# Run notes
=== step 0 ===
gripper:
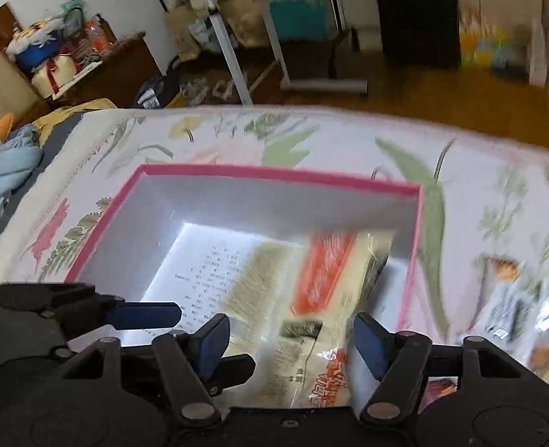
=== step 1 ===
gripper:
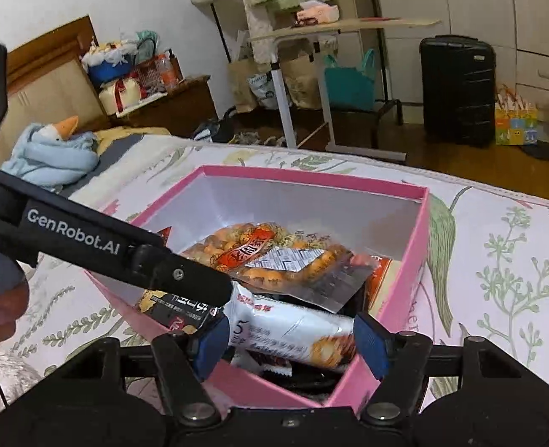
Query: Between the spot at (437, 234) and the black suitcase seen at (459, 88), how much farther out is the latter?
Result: 82.1 cm
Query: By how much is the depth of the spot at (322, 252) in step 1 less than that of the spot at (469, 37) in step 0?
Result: 84.2 cm
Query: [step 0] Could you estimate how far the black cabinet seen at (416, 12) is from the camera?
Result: 101.7 cm
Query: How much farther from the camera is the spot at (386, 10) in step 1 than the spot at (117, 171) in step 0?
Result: 71.8 cm
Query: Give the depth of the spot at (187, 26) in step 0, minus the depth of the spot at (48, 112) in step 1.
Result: 41.1 cm
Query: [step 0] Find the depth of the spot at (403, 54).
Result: 121.8 cm
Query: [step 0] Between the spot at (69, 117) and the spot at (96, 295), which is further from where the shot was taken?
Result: the spot at (69, 117)
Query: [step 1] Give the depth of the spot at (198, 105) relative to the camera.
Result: 134.2 cm
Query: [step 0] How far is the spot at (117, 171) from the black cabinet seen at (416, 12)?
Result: 128.2 cm
